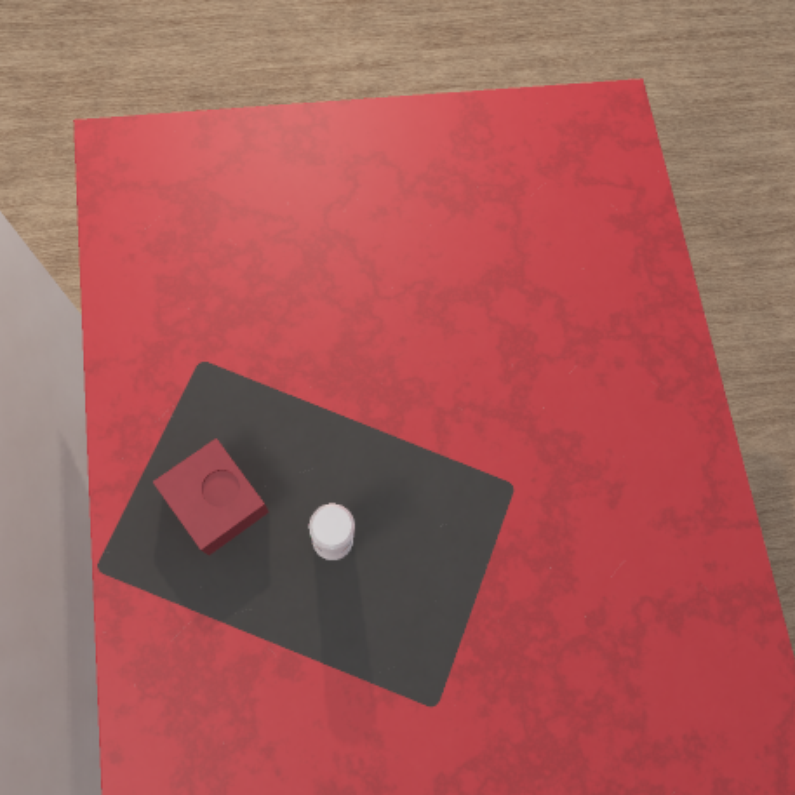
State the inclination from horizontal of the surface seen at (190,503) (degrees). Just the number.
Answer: 0
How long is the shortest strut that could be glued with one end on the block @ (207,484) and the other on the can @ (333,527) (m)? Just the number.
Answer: 0.07
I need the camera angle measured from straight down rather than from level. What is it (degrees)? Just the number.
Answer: 18
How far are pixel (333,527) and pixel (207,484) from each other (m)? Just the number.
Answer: 0.19
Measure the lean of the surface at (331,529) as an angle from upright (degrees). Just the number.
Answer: 90
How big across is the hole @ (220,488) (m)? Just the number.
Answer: 0.05
